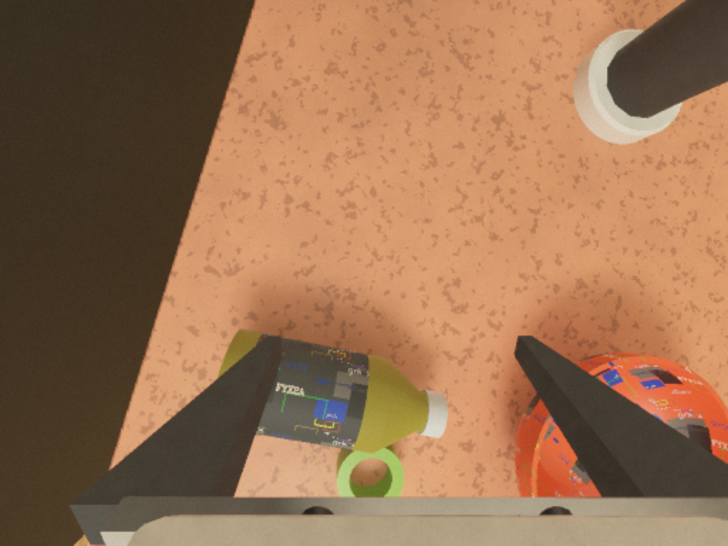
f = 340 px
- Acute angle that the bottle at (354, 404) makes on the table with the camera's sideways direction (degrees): 13
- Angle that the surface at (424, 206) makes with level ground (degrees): 0
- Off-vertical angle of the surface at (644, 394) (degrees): 48
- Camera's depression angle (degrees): 83
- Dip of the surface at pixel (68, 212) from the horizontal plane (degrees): 90
